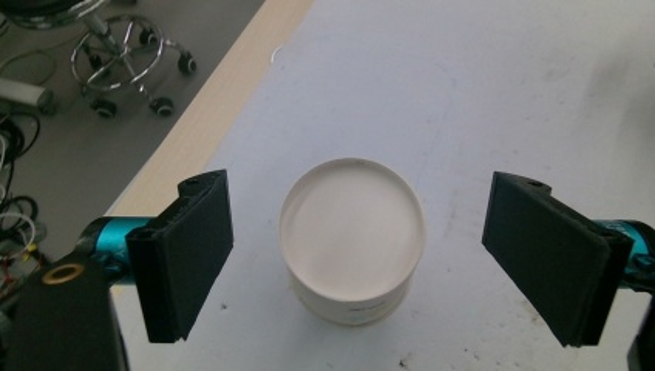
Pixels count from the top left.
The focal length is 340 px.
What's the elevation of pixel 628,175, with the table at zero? Its height is 0mm.
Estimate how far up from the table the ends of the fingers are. I'd estimate 190mm.
